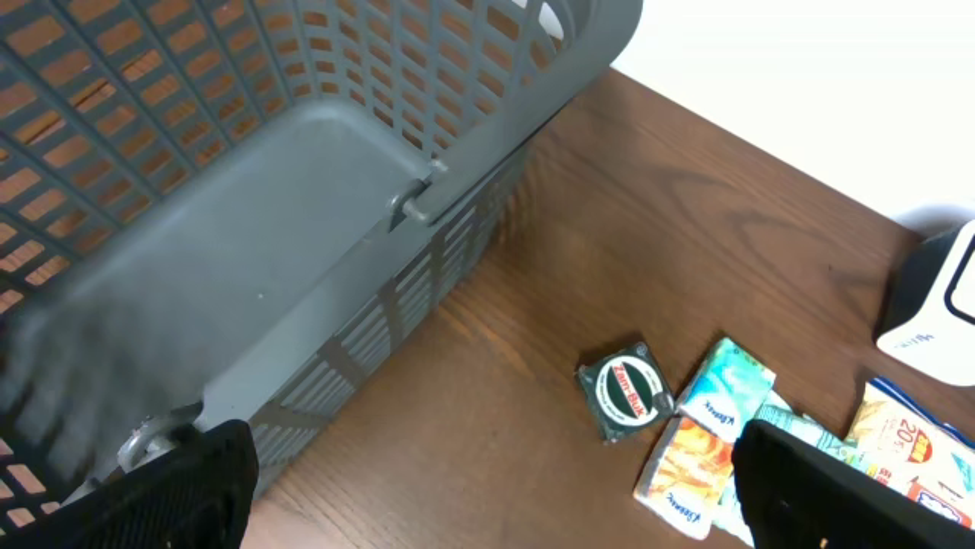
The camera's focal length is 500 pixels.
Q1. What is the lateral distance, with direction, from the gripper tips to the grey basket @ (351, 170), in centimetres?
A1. 12.9 cm left.

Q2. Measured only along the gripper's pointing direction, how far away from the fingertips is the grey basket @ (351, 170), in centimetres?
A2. 37.9 cm.

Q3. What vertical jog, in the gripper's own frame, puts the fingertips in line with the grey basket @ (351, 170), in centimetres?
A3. 4.1 cm down.

